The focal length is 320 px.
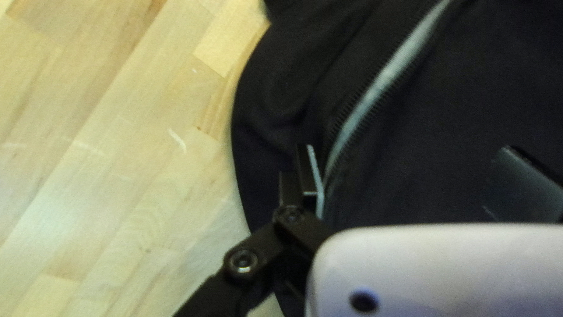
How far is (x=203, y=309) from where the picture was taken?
0.278ft

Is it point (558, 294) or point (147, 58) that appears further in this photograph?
point (147, 58)

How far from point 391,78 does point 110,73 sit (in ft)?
0.550

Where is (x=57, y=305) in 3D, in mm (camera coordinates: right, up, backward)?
(-161, -106, -228)

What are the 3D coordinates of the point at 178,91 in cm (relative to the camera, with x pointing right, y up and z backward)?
(-6.8, 4.4, -21.1)

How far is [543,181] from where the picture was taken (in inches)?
4.86

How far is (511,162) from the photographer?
0.139 metres

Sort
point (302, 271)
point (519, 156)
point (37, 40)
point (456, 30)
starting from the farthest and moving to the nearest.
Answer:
1. point (456, 30)
2. point (37, 40)
3. point (519, 156)
4. point (302, 271)

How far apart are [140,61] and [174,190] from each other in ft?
0.309

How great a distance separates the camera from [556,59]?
8.65 inches

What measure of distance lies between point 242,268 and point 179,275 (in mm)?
205

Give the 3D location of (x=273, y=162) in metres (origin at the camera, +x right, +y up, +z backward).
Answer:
(-0.006, -0.003, -0.238)

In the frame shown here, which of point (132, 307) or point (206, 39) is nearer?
point (206, 39)

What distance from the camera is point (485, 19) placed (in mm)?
218

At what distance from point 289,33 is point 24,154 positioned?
17.9 cm

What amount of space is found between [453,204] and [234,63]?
0.609ft

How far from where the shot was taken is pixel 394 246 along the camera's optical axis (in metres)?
0.077

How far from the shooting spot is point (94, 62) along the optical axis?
18.1 cm

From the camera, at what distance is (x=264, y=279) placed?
9.8 cm

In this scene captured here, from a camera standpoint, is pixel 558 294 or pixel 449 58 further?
pixel 449 58

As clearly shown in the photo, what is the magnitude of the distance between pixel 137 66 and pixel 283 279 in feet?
0.511

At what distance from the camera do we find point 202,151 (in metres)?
0.235

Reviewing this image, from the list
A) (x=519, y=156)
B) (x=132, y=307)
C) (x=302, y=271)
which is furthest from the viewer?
(x=132, y=307)
